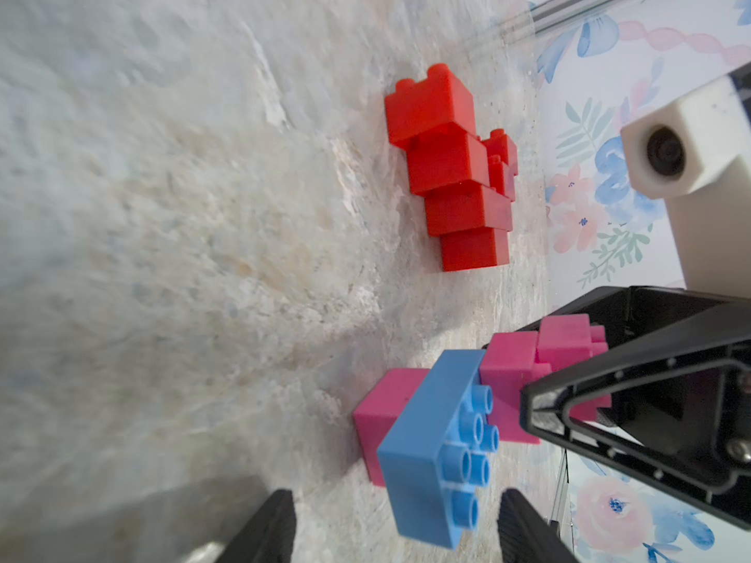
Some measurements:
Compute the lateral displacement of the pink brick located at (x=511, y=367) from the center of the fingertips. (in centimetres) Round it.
4 centimeters right

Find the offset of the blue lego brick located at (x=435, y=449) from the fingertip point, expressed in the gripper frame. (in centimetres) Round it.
1 centimeter right; 1 centimeter up; 1 centimeter forward

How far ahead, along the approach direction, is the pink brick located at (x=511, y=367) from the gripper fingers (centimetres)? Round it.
4 centimeters

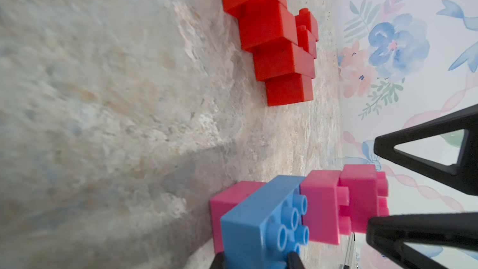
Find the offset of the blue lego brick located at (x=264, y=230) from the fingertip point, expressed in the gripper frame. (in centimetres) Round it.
0 centimeters right; 2 centimeters up; 0 centimeters back

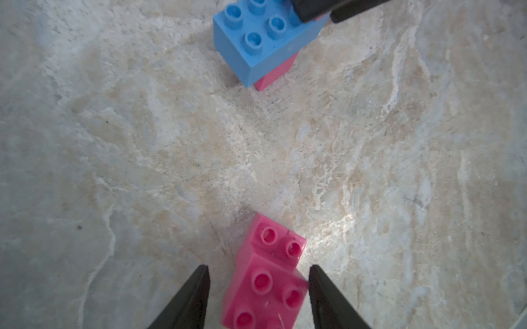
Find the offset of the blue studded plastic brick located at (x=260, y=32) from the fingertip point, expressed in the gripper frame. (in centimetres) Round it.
0 centimeters right; 10 centimeters up; 5 centimeters forward

